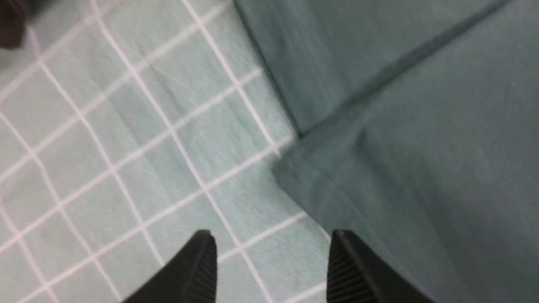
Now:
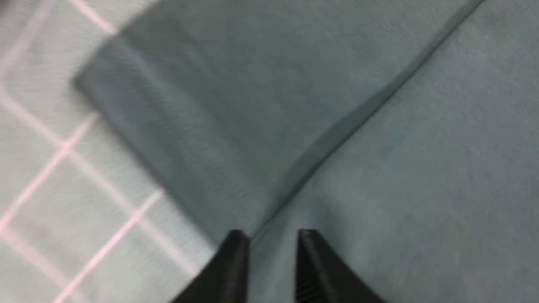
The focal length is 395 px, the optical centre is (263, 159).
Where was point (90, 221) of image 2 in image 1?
[212, 74]
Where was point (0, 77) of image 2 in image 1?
out of view
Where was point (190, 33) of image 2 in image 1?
out of view
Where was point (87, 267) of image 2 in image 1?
[199, 109]
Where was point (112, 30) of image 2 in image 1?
out of view
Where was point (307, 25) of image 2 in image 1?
out of view
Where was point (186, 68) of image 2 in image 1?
out of view
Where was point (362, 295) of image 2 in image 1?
on the gripper
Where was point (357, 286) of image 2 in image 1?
on the gripper
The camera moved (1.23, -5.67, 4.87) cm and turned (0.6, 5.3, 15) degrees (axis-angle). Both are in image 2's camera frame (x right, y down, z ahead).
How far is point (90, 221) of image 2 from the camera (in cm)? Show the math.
Same point in image 1: (212, 74)
Lens distortion: small
With the camera's turn undone = (212, 74) rotated by (-0.6, -5.3, -15) degrees = (155, 98)
Disparity in y = 98 - 221 = -123 px
Pixels from centre = 98 - 159 = -61 px
Depth = (focal length × move down - pixels from centre × move ahead) / disparity = (395 × (-5.67) - (-61) × 4.87) / (-123) = (-2239.65 - (-297.07)) / (-123) = -1942.58 / (-123) = 15.8 cm
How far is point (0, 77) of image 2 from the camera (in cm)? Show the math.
Same point in image 1: out of view, so can't triangulate
Depth ≈ 15.4 cm
